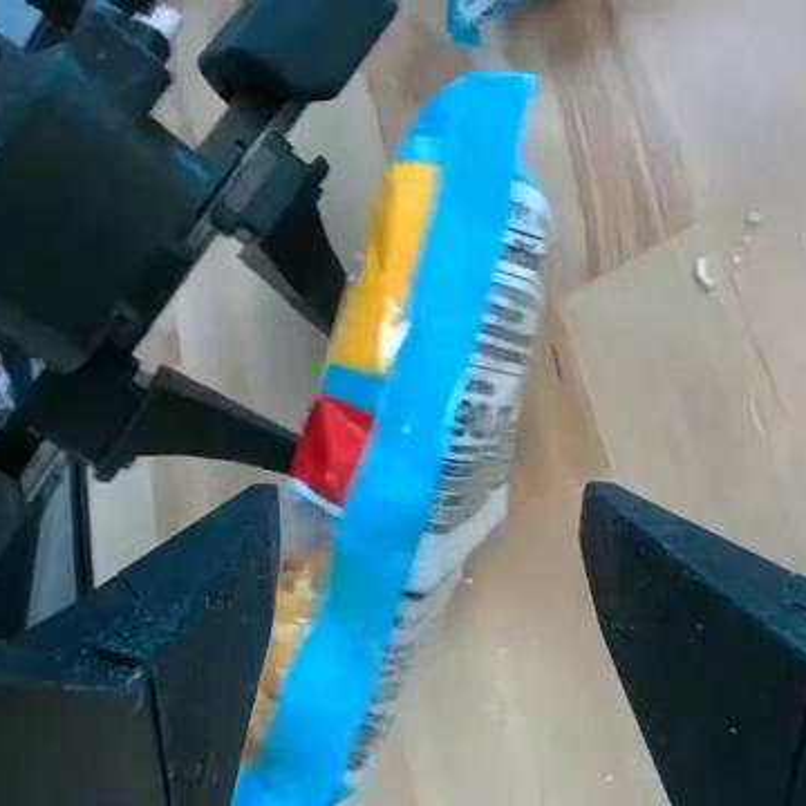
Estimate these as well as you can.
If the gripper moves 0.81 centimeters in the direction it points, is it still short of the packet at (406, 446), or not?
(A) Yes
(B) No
A

